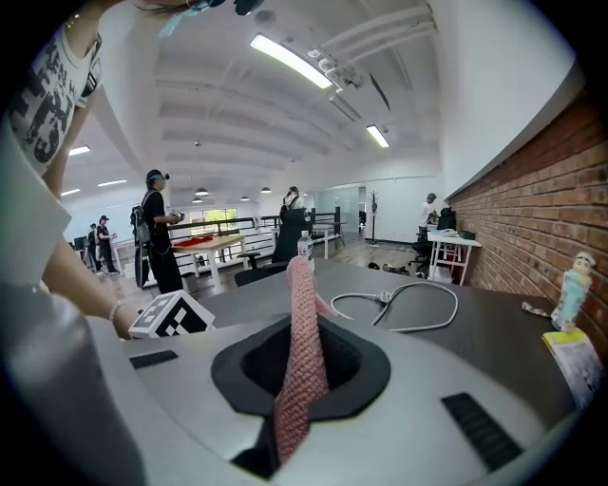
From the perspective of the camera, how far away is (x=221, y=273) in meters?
2.726

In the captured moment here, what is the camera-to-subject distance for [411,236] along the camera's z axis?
4149 millimetres

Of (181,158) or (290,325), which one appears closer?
(290,325)

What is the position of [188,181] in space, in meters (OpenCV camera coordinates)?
(-4.676, -2.354, 4.522)

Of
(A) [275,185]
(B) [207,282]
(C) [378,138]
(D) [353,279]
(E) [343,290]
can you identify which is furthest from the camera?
(A) [275,185]

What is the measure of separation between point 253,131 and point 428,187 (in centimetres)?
543.2

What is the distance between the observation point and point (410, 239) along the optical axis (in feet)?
13.726

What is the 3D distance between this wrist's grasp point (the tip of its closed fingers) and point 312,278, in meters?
0.026

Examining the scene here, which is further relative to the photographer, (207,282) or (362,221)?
(362,221)

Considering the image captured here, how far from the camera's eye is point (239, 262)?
3.341 meters

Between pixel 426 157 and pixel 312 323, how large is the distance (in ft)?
18.099

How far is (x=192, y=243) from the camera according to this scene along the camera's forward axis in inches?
60.82

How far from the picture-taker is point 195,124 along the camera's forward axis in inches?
91.70

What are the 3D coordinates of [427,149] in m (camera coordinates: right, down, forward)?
(3.694, -2.803, 3.160)

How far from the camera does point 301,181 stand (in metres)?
6.000

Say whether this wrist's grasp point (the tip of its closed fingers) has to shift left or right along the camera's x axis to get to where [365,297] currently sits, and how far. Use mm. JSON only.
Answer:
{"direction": "right", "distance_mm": 205}

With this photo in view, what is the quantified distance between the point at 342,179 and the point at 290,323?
233.89 inches

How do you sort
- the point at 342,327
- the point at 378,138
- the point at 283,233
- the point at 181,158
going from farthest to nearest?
the point at 181,158 → the point at 378,138 → the point at 283,233 → the point at 342,327

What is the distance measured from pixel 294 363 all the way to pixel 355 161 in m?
5.974

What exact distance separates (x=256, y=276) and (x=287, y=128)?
13.584ft

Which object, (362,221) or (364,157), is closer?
(364,157)

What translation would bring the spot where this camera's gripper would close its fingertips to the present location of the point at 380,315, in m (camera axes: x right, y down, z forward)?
(0.209, 0.151, 0.234)

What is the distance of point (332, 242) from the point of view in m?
5.331

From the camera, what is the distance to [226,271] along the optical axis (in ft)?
9.373

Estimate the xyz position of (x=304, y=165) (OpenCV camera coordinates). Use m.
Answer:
(-0.079, -3.290, 5.837)

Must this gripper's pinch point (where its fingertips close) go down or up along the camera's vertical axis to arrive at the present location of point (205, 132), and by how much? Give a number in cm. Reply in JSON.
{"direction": "up", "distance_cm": 290.7}

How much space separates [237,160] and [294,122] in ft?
9.119
